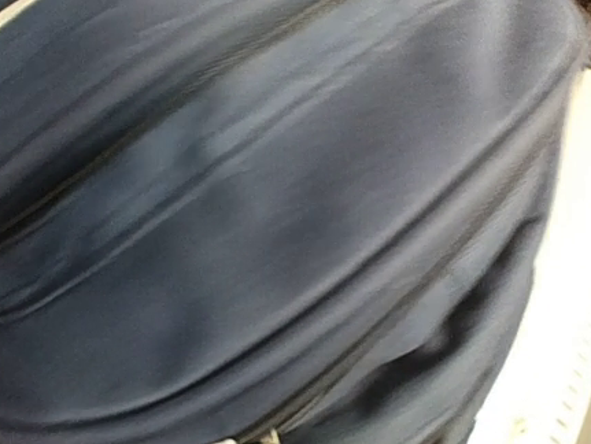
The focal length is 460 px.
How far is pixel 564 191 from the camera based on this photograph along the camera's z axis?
0.28 meters

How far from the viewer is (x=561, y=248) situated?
25.9cm

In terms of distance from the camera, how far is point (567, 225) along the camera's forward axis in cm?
26.7

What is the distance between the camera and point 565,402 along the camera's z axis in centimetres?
22.7

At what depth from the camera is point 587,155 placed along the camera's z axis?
29.7 cm

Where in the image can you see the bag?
(215, 192)

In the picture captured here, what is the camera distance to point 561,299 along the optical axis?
24.7cm
